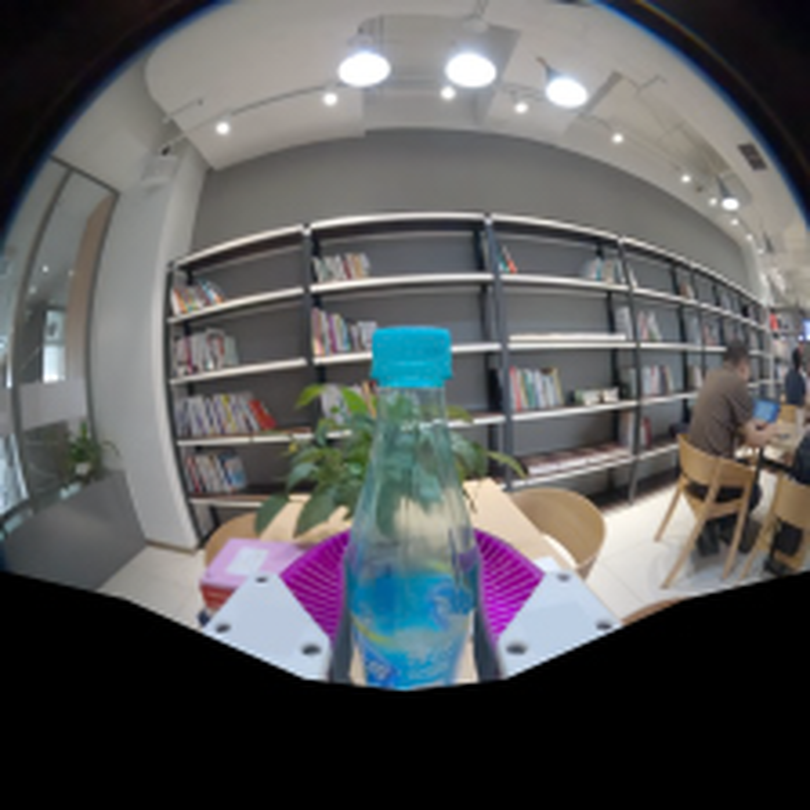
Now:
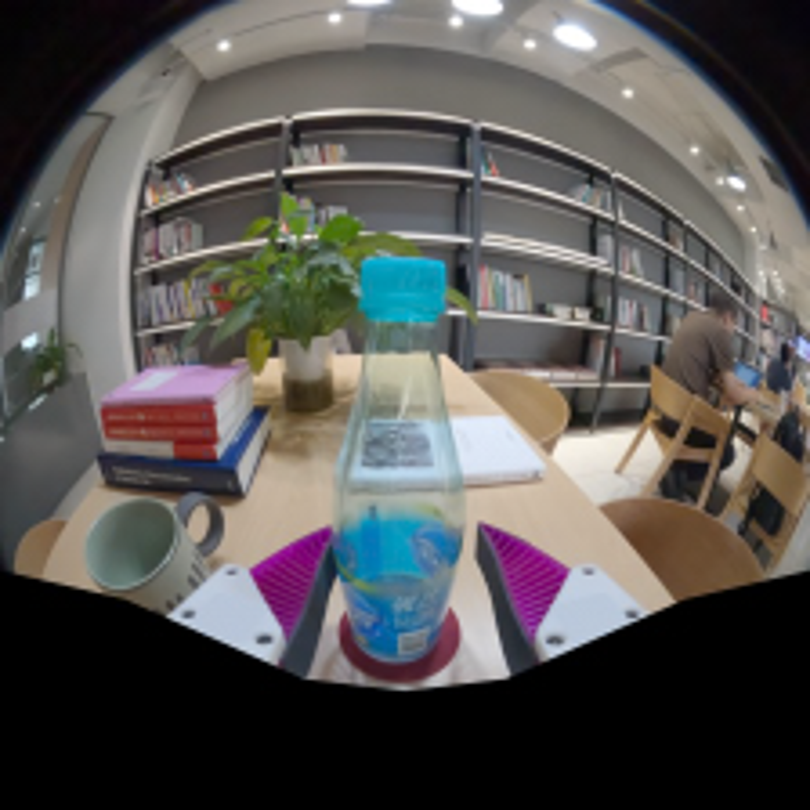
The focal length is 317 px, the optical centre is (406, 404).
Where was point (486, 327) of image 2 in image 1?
[522, 429]
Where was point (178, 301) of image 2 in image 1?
[218, 415]
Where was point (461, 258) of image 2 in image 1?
[490, 363]
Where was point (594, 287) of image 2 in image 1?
[618, 363]
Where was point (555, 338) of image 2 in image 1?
[587, 424]
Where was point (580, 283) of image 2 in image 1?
[604, 363]
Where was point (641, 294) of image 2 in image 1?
[662, 356]
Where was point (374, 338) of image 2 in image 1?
moved
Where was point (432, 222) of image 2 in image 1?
[459, 328]
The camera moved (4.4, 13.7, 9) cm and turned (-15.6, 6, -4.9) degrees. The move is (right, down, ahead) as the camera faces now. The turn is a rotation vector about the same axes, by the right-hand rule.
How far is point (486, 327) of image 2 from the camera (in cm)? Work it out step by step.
Same point in image 1: (522, 429)
Lens distortion: small
Corrected for the turn = (522, 429) rotated by (15.6, -6, 4.9) degrees = (488, 351)
Parallax in y = 351 − 327 = 24 px
Pixels from centre = 351 − 404 = -53 px
Depth = (focal length × move down − pixels from centre × move ahead) / parallax = (317 × 13.7 − (-53) × 9) / 24 = (4342.9 − (-477)) / 24 = 4819.9 / 24 = 200.8 cm
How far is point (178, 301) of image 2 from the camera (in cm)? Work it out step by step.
Same point in image 1: (218, 415)
Lens distortion: too large to triangulate
Depth ≈ 150.9 cm
